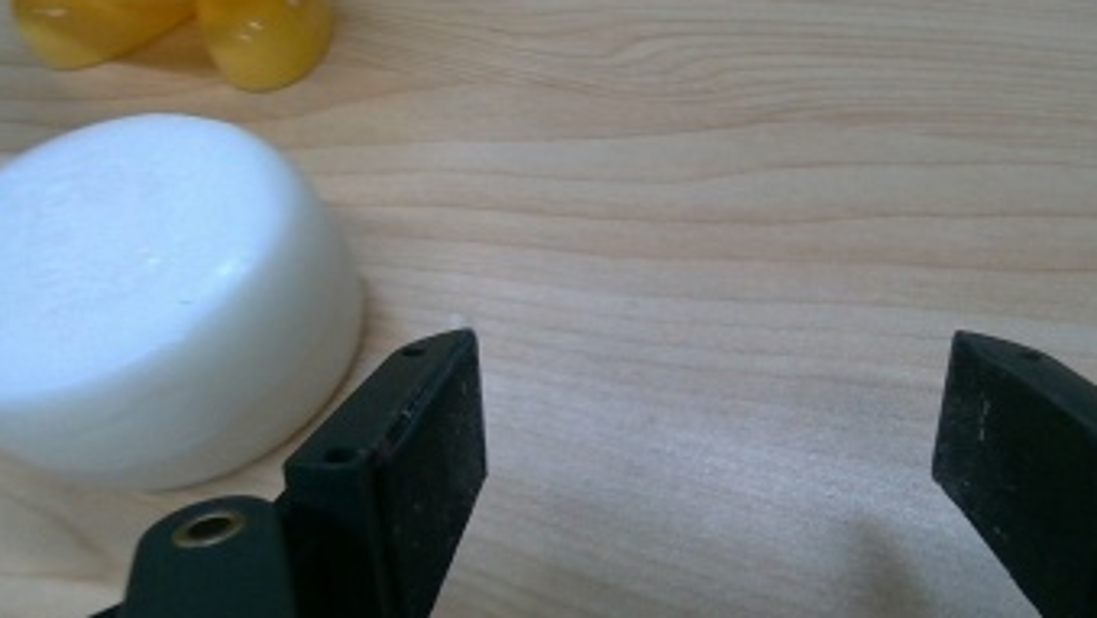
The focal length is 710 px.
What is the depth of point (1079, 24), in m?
0.185
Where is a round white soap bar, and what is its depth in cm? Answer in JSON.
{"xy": [166, 299], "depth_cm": 10.5}
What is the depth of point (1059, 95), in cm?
17.1
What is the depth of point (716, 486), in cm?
12.3
